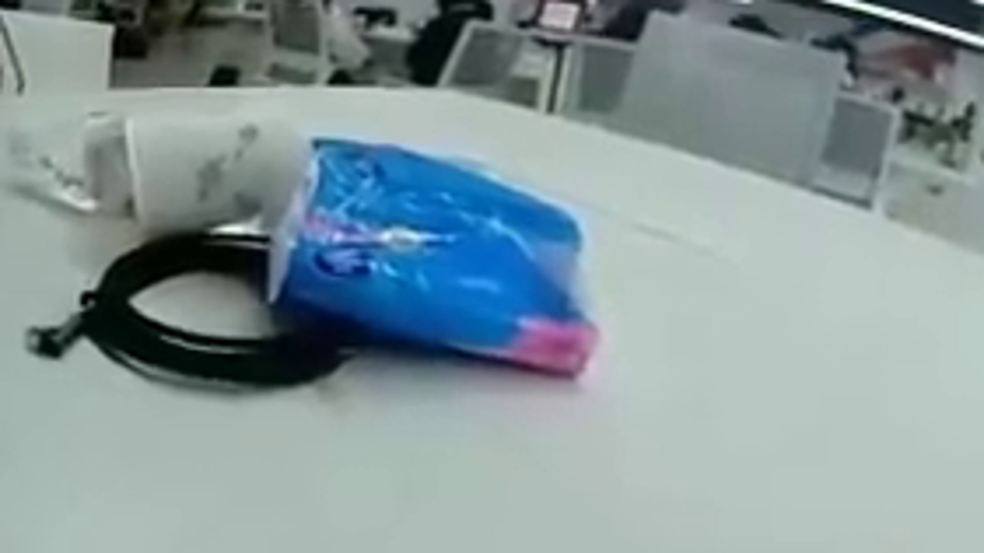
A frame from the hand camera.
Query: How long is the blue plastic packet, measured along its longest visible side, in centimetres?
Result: Around 12.6 centimeters long.
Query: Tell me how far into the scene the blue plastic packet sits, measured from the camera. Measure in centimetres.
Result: The depth is 30.3 centimeters.
